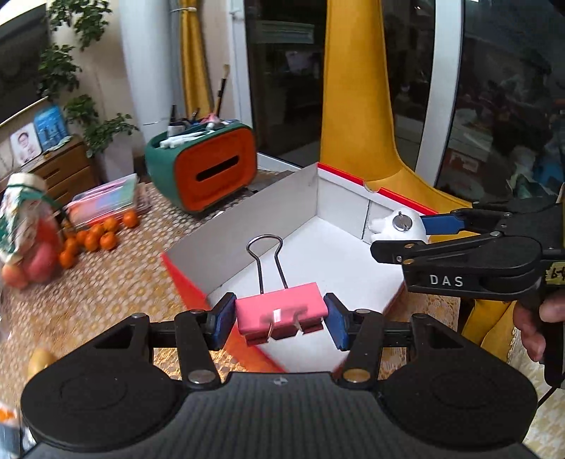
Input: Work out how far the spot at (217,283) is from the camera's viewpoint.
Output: 360 mm
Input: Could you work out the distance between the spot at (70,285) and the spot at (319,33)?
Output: 2291 mm
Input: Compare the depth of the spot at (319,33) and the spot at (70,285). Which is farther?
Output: the spot at (319,33)
